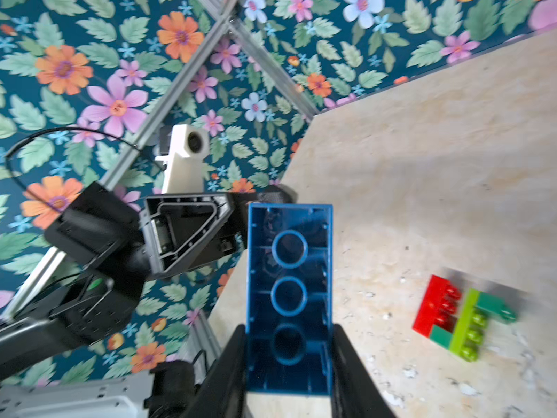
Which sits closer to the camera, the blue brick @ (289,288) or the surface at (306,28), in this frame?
blue brick @ (289,288)

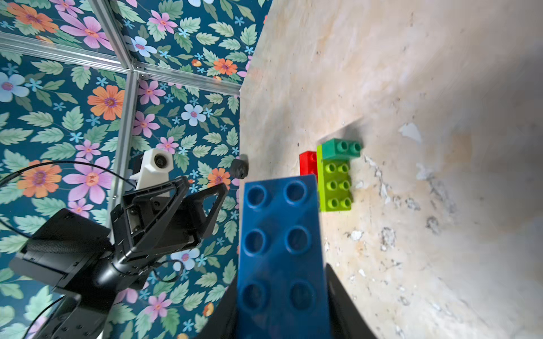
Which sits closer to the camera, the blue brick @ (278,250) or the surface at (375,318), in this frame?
blue brick @ (278,250)

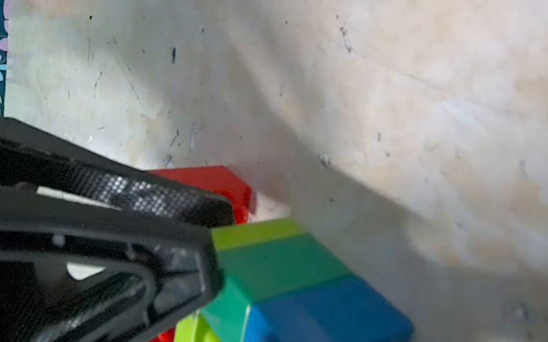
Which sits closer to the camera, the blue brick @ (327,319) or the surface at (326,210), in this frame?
blue brick @ (327,319)

